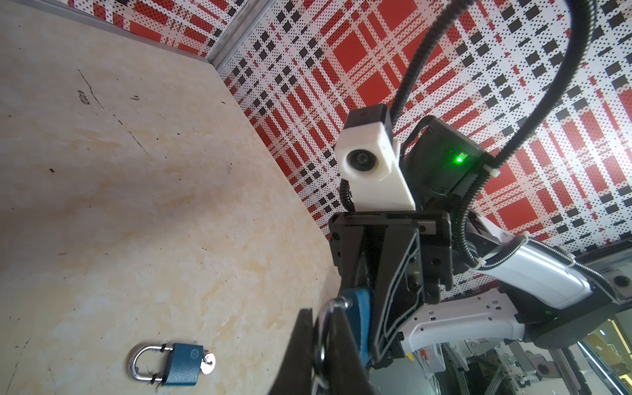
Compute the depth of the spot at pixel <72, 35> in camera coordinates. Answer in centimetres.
35.1 centimetres

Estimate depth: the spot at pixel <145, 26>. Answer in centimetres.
49.8 centimetres

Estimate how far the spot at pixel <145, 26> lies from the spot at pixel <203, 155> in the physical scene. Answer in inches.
12.8 inches

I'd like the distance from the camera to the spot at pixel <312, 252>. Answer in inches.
23.4 inches

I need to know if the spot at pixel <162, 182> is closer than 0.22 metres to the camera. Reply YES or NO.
NO

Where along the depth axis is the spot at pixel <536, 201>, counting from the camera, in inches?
22.8 inches

